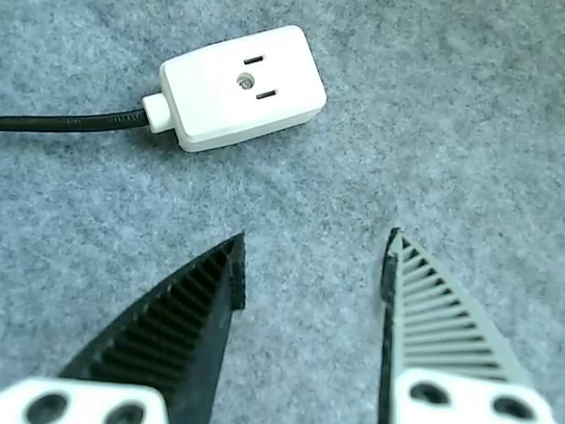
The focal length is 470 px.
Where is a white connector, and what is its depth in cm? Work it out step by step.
Position in the image: (247, 88)
Opposite edges: (147, 116), (315, 66)
Size in pixels = √((315 − 147)² + (116 − 66)²) = 175 px
Real size ≈ 5.7 cm
Distance from the camera = focal length × real size / size in pixels = 470 × 5.7 / 175 = 15.3 cm
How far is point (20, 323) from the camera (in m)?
0.141
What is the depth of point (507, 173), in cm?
18.6
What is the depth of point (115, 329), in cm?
9.2
